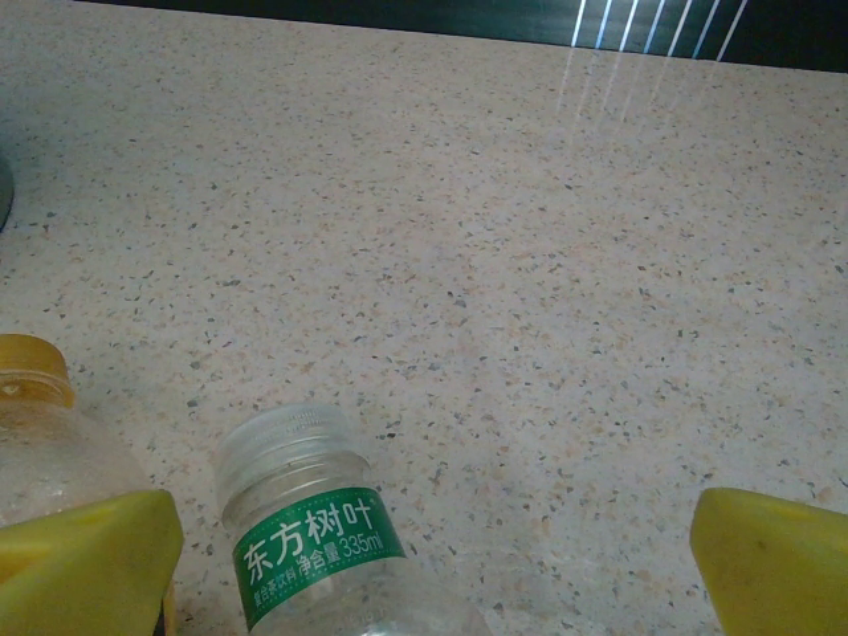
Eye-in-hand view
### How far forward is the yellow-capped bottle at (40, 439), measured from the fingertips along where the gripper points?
3.5 centimetres.

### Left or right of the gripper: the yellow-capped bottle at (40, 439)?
Left.

